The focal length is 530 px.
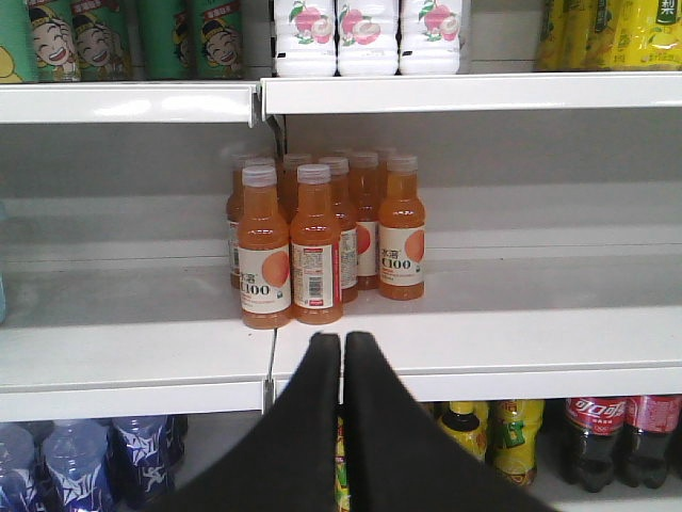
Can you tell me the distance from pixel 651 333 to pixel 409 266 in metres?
0.30

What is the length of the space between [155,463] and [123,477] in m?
0.04

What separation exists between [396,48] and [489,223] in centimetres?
41.1

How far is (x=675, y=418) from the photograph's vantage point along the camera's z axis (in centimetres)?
74.5

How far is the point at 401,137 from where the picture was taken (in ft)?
2.71

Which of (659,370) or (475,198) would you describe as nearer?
(659,370)

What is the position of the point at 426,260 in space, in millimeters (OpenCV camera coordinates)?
(145, 33, 872)

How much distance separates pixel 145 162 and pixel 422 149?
43.0 cm

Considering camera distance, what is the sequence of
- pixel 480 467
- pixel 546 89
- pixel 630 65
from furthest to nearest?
pixel 630 65
pixel 546 89
pixel 480 467

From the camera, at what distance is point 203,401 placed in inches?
21.58

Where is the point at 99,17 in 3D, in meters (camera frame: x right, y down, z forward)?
(-0.283, -0.265, 0.630)

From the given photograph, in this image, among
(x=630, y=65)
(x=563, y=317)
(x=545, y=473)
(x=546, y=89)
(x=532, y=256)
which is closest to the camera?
(x=546, y=89)

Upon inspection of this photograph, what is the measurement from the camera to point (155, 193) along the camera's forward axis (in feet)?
2.73

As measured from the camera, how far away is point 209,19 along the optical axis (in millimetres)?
684

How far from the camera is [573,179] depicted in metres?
0.85

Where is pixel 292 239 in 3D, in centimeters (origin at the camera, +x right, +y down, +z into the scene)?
(-5.6, -0.1, 63.8)

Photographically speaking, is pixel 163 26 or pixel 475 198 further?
pixel 475 198

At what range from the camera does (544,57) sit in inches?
29.88

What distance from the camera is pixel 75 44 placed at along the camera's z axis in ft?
1.89

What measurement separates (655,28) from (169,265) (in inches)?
28.54

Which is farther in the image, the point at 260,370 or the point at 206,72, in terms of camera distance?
the point at 206,72

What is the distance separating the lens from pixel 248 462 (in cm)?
6.9

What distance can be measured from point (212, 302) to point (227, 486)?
2.256 ft
